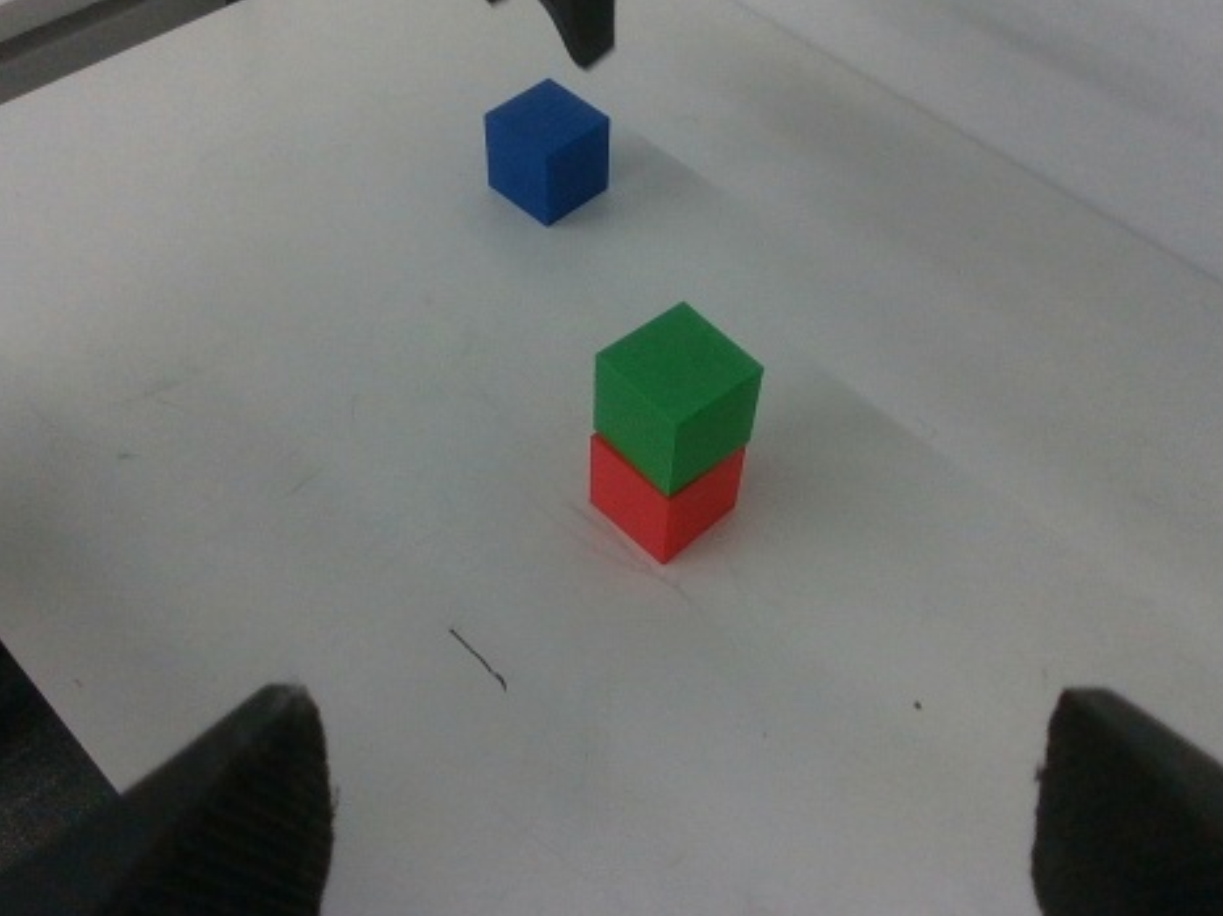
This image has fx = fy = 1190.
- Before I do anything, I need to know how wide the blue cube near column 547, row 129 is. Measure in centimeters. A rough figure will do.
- I'd say 8 cm.
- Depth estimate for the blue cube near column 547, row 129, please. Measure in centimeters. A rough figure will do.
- Estimated at 65 cm.
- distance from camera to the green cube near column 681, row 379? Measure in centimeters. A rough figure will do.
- The green cube near column 681, row 379 sits about 48 cm away.
